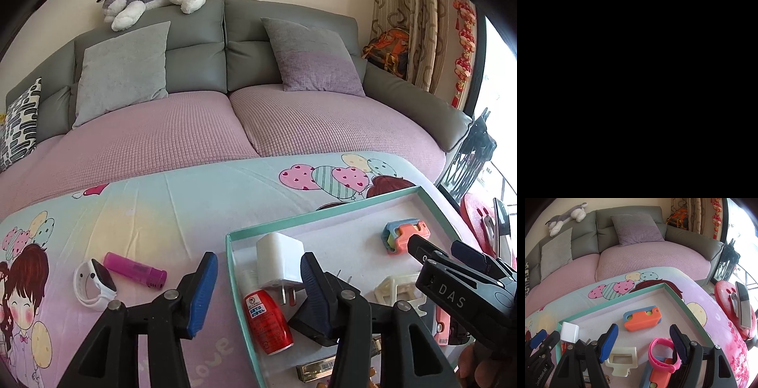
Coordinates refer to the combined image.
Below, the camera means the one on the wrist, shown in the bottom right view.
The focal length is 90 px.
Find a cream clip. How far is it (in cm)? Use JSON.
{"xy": [622, 360], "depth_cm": 11.2}
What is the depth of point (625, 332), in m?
0.162
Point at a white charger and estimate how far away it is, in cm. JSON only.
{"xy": [569, 331], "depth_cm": 13.3}
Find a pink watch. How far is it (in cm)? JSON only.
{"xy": [660, 354], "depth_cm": 13.2}
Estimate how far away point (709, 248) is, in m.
0.467
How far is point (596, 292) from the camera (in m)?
0.244
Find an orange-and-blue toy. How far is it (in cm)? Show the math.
Location: (643, 318)
Opposite edges: (624, 322), (661, 314)
Size in pixels = sqrt((661 - 624)^2 + (322 - 314)^2) = 38 px
Real size: about 6.9 cm
Distance = focal length * real size / size in pixels = 90 * 6.9 / 38 = 16.3 cm
